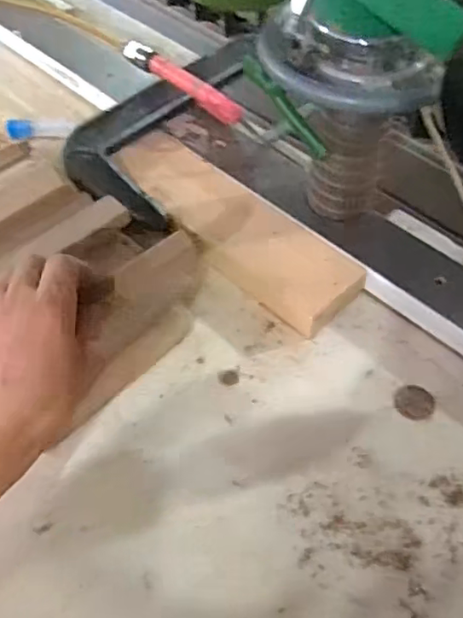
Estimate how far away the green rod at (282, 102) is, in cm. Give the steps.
Edges: (247, 56), (322, 156)
Actual size ~ 10.5 cm
Apparent size = sqrt((322 - 247)**2 + (156 - 56)**2) = 125 px
Focal length ~ 570 px
Depth = focal length * actual size / apparent size = 570 * 10.5 / 125 = 47.9 cm
